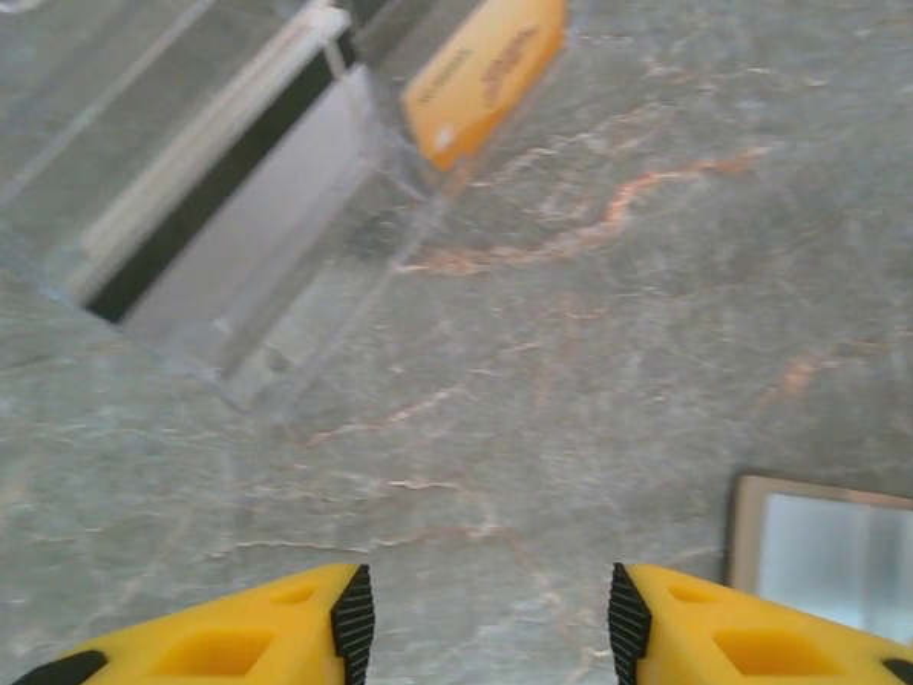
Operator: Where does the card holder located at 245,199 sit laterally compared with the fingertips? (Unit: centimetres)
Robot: Left 6 cm
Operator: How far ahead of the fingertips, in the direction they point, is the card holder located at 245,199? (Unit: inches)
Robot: 4 in
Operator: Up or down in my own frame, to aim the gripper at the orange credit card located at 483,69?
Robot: Up
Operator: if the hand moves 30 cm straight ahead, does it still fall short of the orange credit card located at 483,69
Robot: Nope
